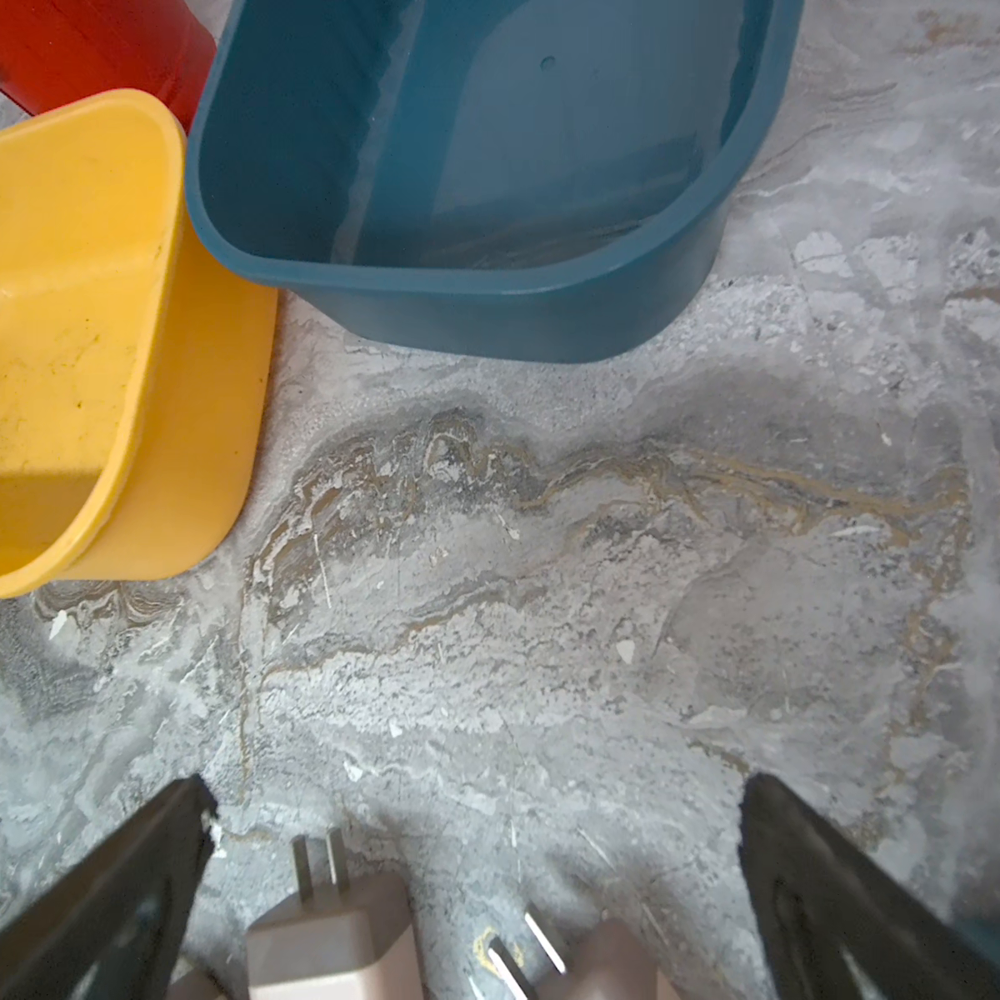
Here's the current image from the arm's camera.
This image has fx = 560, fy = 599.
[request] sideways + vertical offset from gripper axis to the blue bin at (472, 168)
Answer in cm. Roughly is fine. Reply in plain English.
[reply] In the tool frame, pointing the fingers straight at the blue bin at (472, 168) calls for a shift of 1cm left and 10cm up.
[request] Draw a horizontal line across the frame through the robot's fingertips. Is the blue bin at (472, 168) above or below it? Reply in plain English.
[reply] The blue bin at (472, 168) appears above the robot's fingertips in the frame.
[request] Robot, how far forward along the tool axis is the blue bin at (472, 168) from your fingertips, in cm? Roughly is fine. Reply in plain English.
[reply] The axial distance from the jaws to the blue bin at (472, 168) is 18cm.
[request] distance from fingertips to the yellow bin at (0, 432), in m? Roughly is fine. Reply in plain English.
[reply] The separation between the fingertips and the yellow bin at (0, 432) measures 0.33m.
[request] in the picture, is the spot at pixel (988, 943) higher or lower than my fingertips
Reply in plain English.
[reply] In the picture, the spot at pixel (988, 943) appears lower than the fingertips.
